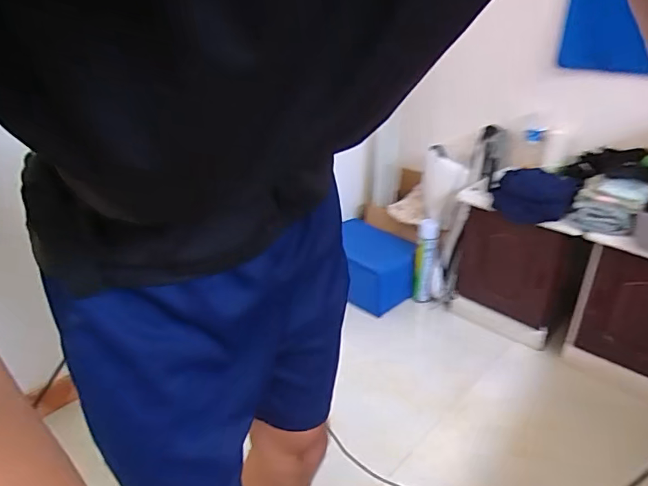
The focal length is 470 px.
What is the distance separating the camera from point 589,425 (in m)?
1.376

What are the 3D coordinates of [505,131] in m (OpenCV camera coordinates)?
(0.682, -0.421, 1.768)

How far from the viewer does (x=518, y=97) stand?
1738 millimetres

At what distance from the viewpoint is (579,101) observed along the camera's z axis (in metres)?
1.614

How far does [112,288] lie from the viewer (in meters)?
0.431

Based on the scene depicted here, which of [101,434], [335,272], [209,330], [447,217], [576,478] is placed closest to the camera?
[101,434]

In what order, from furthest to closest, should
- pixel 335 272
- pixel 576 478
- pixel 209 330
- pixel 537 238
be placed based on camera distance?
pixel 537 238
pixel 576 478
pixel 335 272
pixel 209 330

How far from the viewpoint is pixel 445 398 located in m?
1.526

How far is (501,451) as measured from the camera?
1.356 metres

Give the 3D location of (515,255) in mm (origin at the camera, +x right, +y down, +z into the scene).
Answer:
(627, 42, 1535)

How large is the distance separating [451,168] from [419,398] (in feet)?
2.874

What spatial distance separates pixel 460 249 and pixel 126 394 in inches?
58.28

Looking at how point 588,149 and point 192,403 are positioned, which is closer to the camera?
point 192,403

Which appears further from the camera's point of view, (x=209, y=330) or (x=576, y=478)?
(x=576, y=478)

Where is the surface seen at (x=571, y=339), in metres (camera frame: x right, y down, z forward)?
(0.803, 0.314, 1.517)

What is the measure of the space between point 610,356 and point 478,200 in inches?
25.03

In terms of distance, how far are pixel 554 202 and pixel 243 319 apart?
4.032 ft

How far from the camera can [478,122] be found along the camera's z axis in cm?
180.6

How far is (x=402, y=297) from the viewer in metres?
1.891

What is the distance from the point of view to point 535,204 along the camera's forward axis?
4.833ft

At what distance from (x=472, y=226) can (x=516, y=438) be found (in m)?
0.706

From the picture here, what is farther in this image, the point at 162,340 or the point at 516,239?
the point at 516,239

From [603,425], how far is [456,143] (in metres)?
1.081
